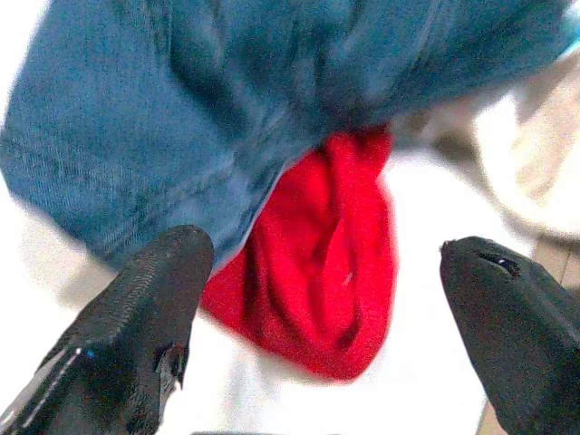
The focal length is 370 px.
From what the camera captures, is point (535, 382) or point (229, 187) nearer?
point (535, 382)

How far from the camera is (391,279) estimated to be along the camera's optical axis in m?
0.223

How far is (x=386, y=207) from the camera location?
0.250 m

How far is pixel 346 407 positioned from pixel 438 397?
0.050 m

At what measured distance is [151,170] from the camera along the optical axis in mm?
150

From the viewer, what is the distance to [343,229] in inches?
9.22

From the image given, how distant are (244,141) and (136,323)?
0.455 ft

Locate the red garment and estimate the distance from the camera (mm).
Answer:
[327, 262], 219 mm

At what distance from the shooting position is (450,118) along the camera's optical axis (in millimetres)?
269

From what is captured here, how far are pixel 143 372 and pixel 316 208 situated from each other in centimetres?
18.4

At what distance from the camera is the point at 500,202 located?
26.8cm

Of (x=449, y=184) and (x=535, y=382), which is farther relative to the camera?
(x=449, y=184)

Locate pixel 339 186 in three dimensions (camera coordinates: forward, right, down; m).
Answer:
(0.246, 0.032, -0.022)

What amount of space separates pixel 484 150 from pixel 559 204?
6.0 centimetres

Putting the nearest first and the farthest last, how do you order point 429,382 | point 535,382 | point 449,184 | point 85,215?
point 535,382
point 85,215
point 429,382
point 449,184

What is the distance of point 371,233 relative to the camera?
236 millimetres

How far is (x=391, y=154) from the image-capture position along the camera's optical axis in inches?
11.42

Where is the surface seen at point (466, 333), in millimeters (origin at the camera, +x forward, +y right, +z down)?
(89, 43, 28)
